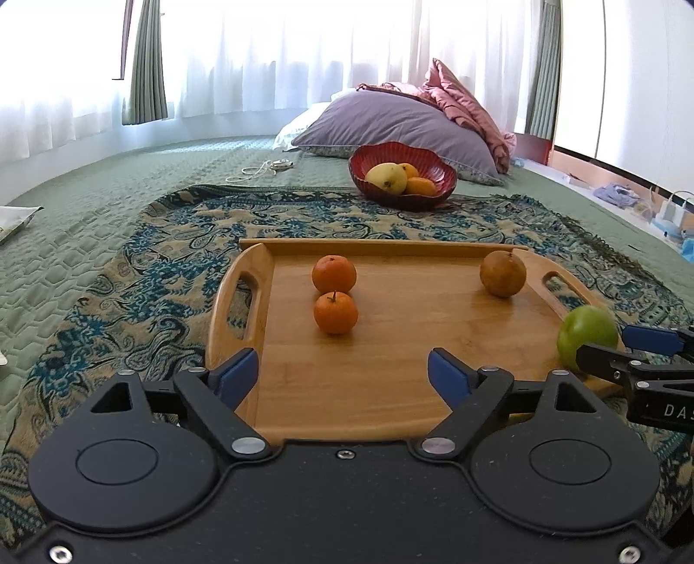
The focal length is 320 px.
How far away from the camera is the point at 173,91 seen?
1345 millimetres

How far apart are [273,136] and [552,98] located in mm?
1572

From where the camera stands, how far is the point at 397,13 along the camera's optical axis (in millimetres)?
1241

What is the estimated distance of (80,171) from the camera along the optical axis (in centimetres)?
94.6

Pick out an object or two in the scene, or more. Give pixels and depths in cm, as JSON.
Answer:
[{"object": "brown round fruit", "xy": [503, 273], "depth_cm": 29.7}, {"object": "wooden tray", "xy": [391, 391], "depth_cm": 21.0}]

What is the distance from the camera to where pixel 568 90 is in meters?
1.226

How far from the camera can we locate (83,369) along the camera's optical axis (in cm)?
19.1

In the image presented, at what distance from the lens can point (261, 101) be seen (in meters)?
1.456

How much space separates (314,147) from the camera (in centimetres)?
100.3

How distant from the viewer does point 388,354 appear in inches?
9.52

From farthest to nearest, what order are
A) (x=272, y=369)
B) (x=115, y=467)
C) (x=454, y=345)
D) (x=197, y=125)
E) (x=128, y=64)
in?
1. (x=197, y=125)
2. (x=128, y=64)
3. (x=454, y=345)
4. (x=272, y=369)
5. (x=115, y=467)

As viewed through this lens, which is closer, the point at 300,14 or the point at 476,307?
the point at 476,307

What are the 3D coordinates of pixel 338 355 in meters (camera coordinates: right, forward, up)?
(-0.006, 0.237, -0.061)

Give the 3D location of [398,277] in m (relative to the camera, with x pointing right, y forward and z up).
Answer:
(0.056, 0.340, -0.004)

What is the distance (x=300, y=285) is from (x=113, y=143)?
1596 millimetres

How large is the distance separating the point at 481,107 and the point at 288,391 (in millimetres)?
1230

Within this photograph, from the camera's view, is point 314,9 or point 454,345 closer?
point 454,345

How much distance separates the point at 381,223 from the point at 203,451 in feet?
1.486
